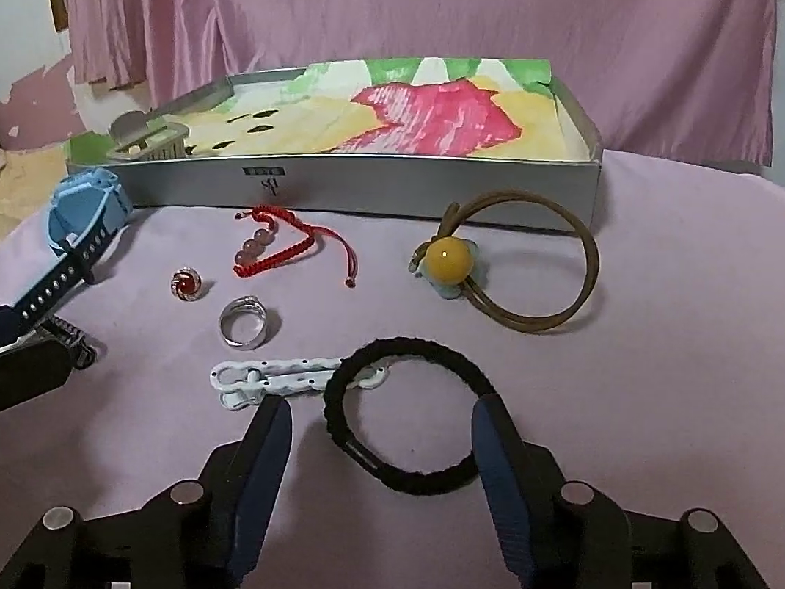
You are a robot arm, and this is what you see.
1. What width must the gripper clear to close on the yellow bead at (448,261)?
0.019 m
2. The yellow bead at (448,261) from the white clip at (241,384), distance?
0.086 m
3. distance from camera to the white clip at (241,384)?
0.146 m
